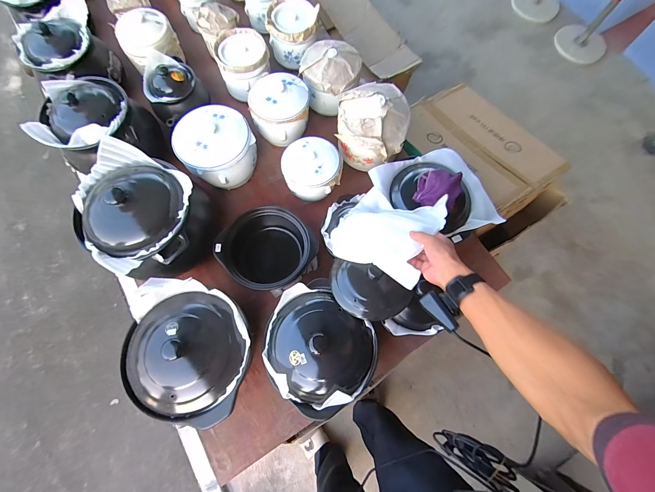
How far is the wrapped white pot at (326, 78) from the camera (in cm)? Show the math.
Edges: (330, 39), (330, 116)
Actual span ≈ 24.4 cm
Span in pixels = 116 - 39 = 77 px
Focal length ≈ 290 px
Depth = focal length · actual span / span in pixels = 290 · 24.4 / 77 = 91.9 cm
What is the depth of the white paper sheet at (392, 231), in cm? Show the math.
Edges: (446, 195), (404, 287)
Actual span ≈ 23.5 cm
Span in pixels = √((446 - 404)² + (287 - 195)²) = 101 px
Depth = focal length · actual span / span in pixels = 290 · 23.5 / 101 = 67.5 cm
